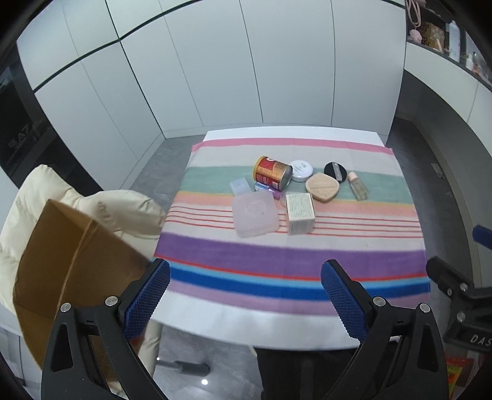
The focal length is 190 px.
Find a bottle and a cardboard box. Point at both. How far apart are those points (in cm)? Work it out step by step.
Bottle: pixel (356, 184), depth ≈ 34.3 cm
Cardboard box: pixel (299, 206), depth ≈ 29.5 cm
Offset in the image plane ≈ 15.1 cm
Depth offset = 34.3 − 29.5 = 4.8 cm
Distance = √(offset in the image plane² + depth offset²) = √(15.1² + 4.8²) = 15.8 cm
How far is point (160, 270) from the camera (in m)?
0.095
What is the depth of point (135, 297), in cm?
6.8
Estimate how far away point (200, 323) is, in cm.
25.9
